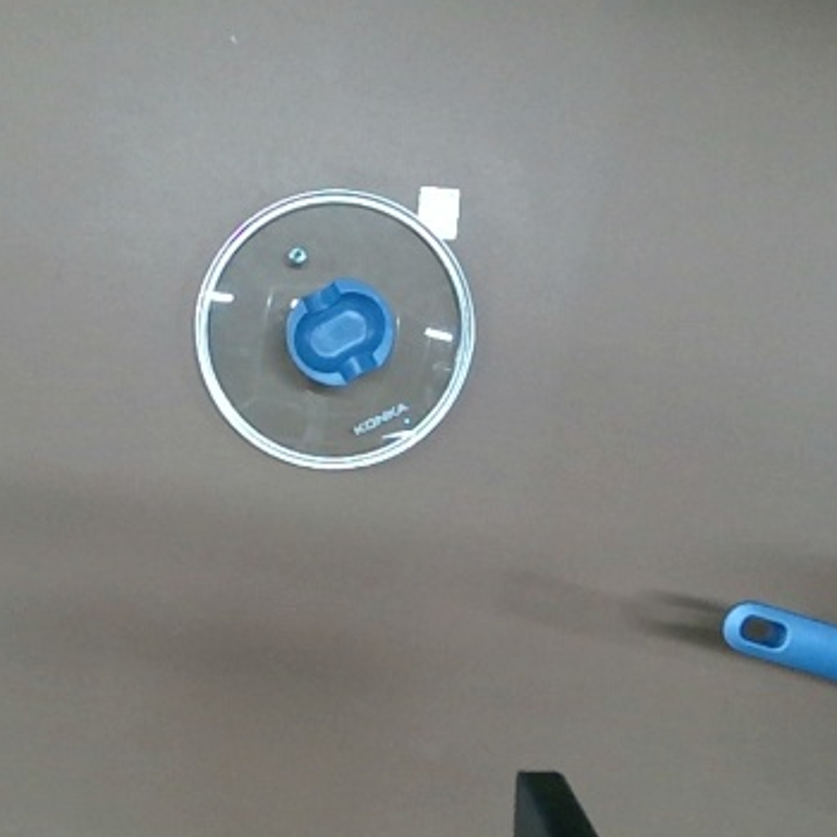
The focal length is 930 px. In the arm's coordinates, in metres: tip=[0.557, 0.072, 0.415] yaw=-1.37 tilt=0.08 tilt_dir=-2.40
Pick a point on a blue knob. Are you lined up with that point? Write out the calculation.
Blue knob: pixel (340, 333)
Spot straight below the gripper: (261, 436)
Error right in the image ~ 0.047 m
Error up in the image ~ 0.065 m
Image right, in the arm's axes = (cos(yaw), sin(yaw)) = (cos(-1.37), sin(-1.37)) = (0.199, -0.980)
Image up, in the arm's axes = (-sin(yaw), cos(yaw)) = (0.980, 0.199)
Move = error right * image right + error up * image up = 0.047 * (0.199, -0.980) + 0.065 * (0.980, 0.199) = (0.073, -0.033) m
Goal = tip + move = (0.557, 0.072) + (0.073, -0.033) = (0.630, 0.039) m
Length of the move = sqrt(0.073**2 + (-0.033)**2) = 0.080 m
Lined up (within 0.02 m)? 0.080 >= 0.02, so no
